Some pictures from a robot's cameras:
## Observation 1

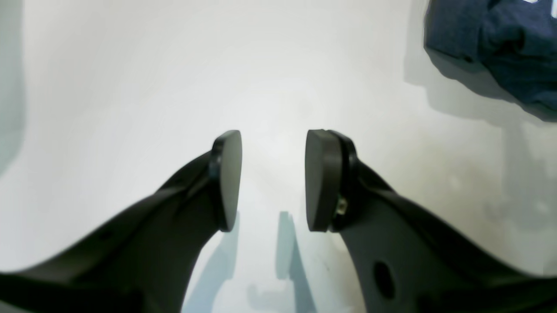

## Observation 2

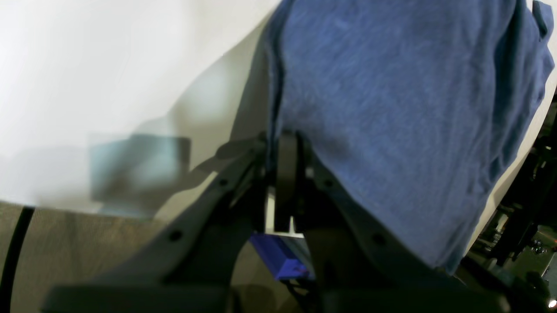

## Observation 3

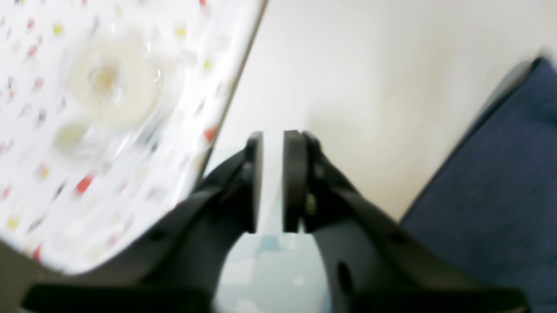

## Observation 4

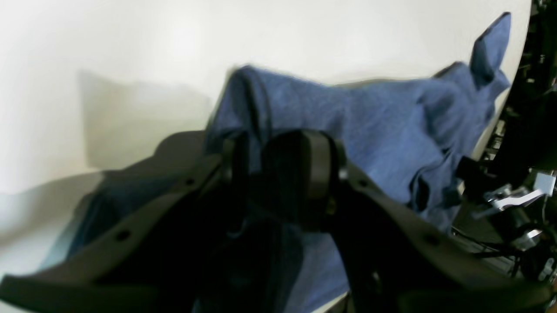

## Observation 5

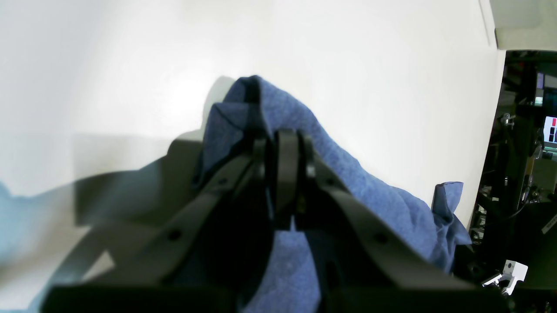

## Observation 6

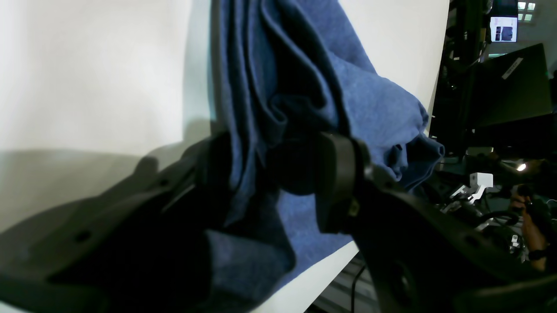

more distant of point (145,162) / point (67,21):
point (145,162)
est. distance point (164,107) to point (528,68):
111 cm
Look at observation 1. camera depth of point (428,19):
24 cm
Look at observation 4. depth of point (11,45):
7 cm
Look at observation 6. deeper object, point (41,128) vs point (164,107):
point (164,107)
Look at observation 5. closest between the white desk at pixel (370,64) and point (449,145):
the white desk at pixel (370,64)
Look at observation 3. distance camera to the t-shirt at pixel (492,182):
19 cm
